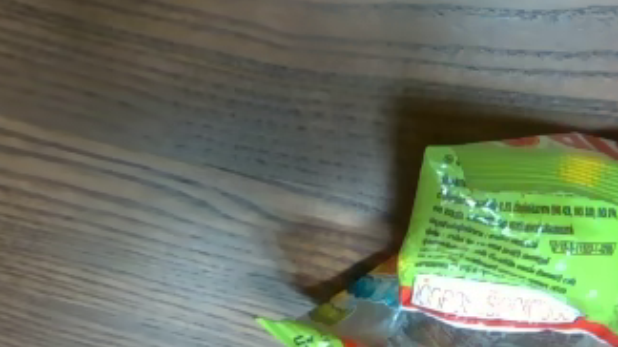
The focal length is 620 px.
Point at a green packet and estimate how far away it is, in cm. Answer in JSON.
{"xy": [573, 225], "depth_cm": 16.1}
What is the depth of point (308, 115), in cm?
20.7
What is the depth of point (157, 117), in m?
0.211
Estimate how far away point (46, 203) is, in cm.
22.7
